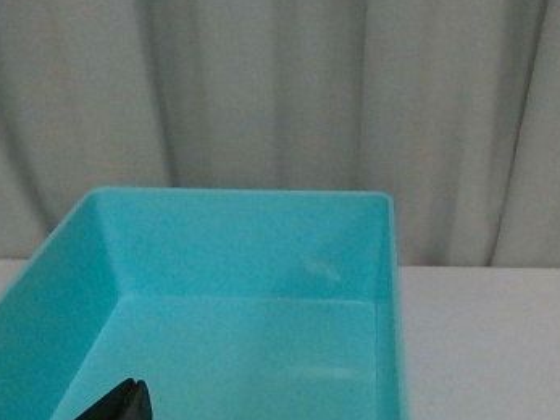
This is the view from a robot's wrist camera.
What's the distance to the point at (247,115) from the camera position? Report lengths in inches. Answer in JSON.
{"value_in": 20.8}
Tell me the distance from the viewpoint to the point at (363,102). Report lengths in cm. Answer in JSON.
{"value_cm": 51.7}
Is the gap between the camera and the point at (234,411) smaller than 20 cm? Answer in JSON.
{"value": false}
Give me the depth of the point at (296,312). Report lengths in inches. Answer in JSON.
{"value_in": 21.0}
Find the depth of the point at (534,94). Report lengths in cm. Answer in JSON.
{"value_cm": 49.2}
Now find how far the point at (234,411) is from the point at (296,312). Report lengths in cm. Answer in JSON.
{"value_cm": 11.7}
